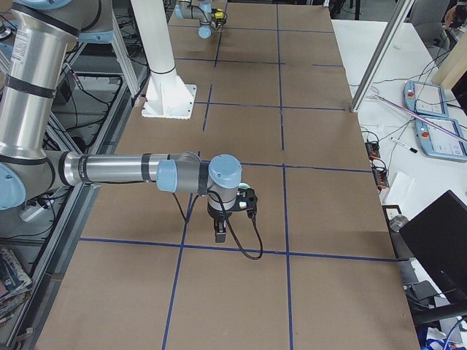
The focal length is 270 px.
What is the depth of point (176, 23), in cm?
196.5
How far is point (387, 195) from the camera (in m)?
1.257
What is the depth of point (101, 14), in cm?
63.1
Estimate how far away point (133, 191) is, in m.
1.160
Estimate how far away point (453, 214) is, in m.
0.756
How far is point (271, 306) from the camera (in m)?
0.908
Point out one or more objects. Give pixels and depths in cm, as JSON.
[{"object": "silver metal cylinder", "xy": [398, 222], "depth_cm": 109.9}, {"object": "grabber reacher tool", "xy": [393, 103], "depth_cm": 164.2}, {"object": "black laptop", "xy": [437, 235], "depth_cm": 82.4}, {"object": "aluminium profile post", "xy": [401, 14], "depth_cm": 101.7}]
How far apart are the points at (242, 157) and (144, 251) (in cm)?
58.6
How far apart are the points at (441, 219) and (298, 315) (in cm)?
52.9
